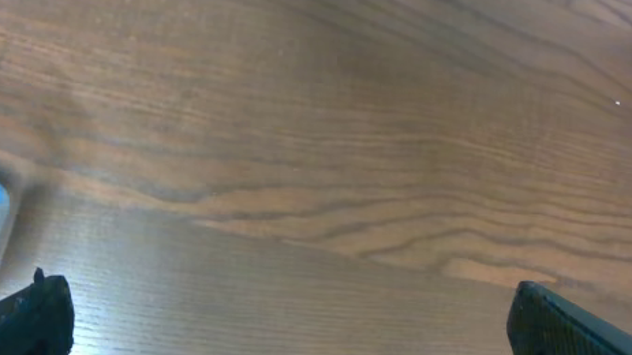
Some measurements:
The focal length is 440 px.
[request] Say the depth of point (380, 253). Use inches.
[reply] approx. 15.5 inches
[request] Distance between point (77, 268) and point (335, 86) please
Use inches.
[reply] approx. 10.0 inches
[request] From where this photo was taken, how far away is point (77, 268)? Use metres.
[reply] approx. 0.327 metres
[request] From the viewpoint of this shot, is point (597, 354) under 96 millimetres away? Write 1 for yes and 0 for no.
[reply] 1
